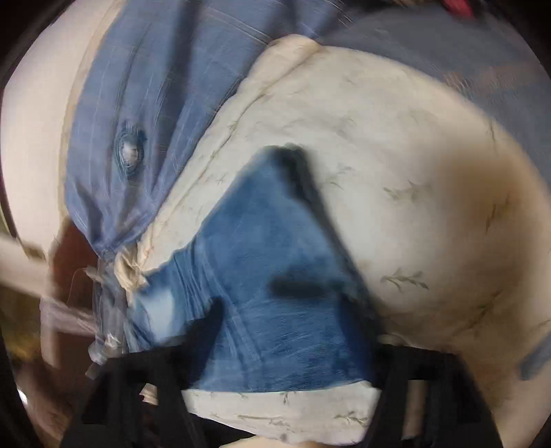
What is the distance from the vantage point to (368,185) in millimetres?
126

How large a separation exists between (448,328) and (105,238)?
912mm

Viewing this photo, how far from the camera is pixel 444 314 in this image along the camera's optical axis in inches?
3.27

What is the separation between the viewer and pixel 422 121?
0.333 ft

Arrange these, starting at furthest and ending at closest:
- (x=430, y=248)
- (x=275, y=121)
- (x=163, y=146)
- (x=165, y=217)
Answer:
(x=165, y=217) > (x=163, y=146) > (x=275, y=121) > (x=430, y=248)

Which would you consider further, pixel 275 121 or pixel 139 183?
pixel 139 183

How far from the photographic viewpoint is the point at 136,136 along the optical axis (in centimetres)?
35.7

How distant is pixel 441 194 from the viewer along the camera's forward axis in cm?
9.2

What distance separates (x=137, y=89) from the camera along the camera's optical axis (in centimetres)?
27.3

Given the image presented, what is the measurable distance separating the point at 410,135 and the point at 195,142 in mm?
373

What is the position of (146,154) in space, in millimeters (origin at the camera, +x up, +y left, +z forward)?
(198, 298, 390)

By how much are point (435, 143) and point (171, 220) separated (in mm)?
479

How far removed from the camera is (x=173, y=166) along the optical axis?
407mm

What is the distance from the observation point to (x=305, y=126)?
6.99 inches

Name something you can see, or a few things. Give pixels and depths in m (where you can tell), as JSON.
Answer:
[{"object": "quilt", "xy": [412, 172], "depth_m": 0.106}, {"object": "jeans", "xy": [268, 268]}]

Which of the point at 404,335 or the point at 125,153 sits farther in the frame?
the point at 125,153

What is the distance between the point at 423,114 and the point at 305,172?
0.11 m

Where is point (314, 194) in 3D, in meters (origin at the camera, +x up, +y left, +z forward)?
(0.035, -0.029, 0.156)
